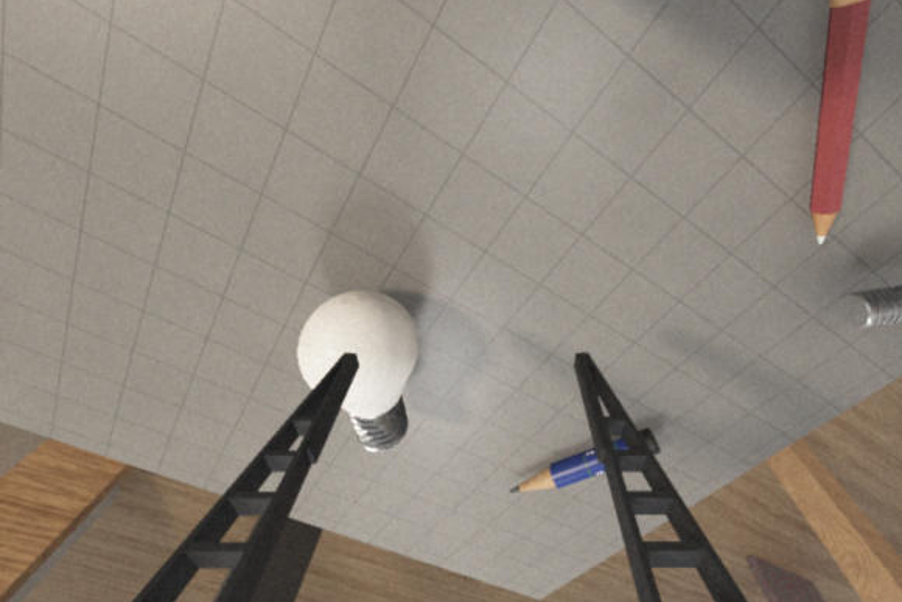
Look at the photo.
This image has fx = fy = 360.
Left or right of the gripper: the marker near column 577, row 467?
I'd say right.
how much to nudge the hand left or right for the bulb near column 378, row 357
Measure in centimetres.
Maybe 3.6 centimetres to the left.
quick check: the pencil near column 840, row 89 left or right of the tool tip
Going by the photo, right.
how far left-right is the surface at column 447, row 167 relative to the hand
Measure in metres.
Estimate: 0.010 metres to the left.
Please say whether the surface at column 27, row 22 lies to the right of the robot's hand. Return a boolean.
false
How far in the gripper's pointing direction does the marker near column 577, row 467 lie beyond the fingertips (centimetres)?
The marker near column 577, row 467: 4.0 centimetres.
